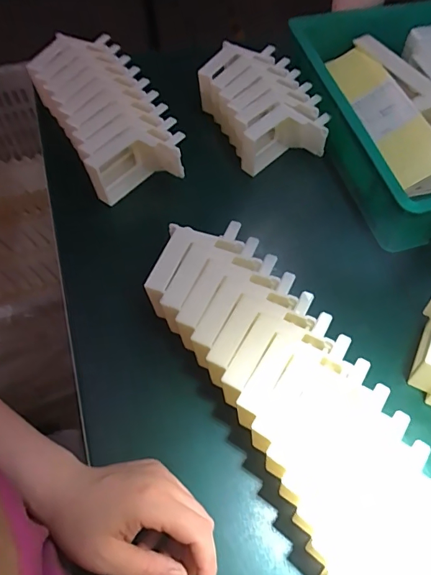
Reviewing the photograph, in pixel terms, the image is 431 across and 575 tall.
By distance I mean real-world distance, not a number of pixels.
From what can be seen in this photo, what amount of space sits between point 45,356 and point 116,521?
19.36 inches

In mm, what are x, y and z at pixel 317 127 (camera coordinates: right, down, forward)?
(126, -194, 528)

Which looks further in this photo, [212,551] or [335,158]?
[335,158]

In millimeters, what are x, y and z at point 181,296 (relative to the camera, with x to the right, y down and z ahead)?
(-29, 9, 399)

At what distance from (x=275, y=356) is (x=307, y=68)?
0.416 metres

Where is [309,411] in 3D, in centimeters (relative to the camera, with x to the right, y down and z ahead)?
(7.7, 10.1, 34.4)

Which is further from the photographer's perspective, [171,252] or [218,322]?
[171,252]

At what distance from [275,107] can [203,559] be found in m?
0.489

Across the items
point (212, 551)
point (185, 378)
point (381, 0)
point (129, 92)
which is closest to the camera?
point (212, 551)

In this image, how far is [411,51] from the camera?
631 mm

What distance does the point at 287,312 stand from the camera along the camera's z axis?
38.6 centimetres

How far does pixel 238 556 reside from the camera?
337 mm

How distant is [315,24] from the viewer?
23.47 inches

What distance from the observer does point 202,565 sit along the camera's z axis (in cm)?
29.1

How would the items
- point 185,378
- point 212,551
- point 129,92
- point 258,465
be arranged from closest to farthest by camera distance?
point 212,551 < point 258,465 < point 185,378 < point 129,92

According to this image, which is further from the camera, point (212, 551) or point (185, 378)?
point (185, 378)

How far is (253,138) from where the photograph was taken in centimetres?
52.7

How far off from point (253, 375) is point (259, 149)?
34.3cm

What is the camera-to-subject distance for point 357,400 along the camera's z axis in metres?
0.340

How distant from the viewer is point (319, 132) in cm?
53.2

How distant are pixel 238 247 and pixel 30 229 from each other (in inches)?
30.07

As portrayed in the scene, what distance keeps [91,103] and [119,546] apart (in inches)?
19.61

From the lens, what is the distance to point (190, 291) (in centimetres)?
40.2
